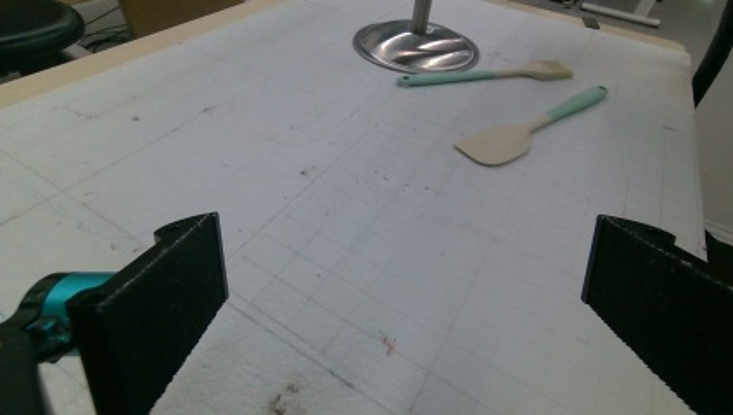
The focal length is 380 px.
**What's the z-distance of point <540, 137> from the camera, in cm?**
~32.7cm.

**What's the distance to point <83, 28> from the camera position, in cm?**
~93.8cm.

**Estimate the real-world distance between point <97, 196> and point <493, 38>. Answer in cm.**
~46.2cm.

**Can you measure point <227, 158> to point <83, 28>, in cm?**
~99.0cm.

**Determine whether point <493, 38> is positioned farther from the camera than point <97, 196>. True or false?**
True.

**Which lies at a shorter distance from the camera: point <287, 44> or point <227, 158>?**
Point <227, 158>.

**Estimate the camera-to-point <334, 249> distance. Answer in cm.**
~22.6cm.

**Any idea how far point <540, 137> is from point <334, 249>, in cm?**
~21.7cm.

